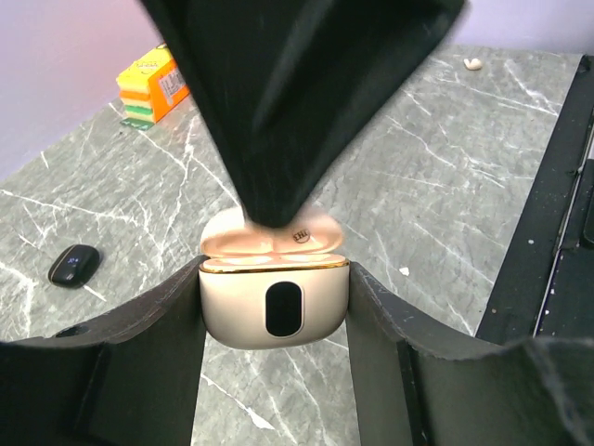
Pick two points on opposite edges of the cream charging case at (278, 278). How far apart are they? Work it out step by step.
Physical size ~ 5.0 cm
Opposite edges: (199, 277), (348, 279)
Size in the image = sqrt((348 - 199)**2 + (279 - 277)**2) = 149 px
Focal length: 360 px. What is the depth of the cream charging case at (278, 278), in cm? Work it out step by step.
Depth = focal length * physical size / size in the image = 360 * 5.0 / 149 = 12.1 cm
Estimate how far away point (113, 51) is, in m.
0.667
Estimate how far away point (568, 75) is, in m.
0.470
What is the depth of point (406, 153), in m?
0.436
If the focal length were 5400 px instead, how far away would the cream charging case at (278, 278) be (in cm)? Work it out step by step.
Depth = focal length * physical size / size in the image = 5400 * 5.0 / 149 = 181.2 cm
